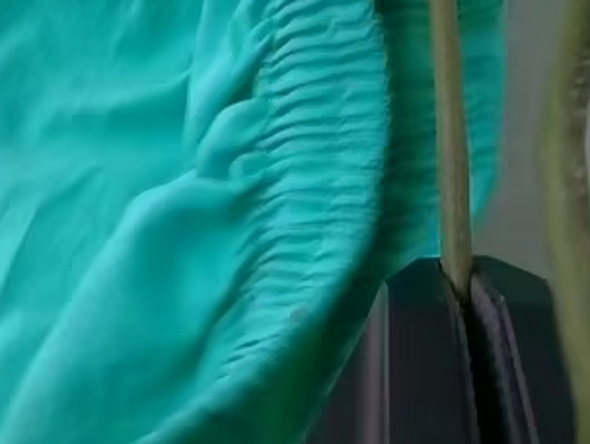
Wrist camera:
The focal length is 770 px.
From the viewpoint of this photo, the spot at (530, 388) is 6 centimetres away.
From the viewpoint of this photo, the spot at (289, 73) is 11 centimetres away.
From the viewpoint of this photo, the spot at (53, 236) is 16 centimetres away.
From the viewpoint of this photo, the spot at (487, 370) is 7 centimetres away.
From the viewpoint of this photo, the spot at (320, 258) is 10 centimetres away.
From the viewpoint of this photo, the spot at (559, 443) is 6 centimetres away.
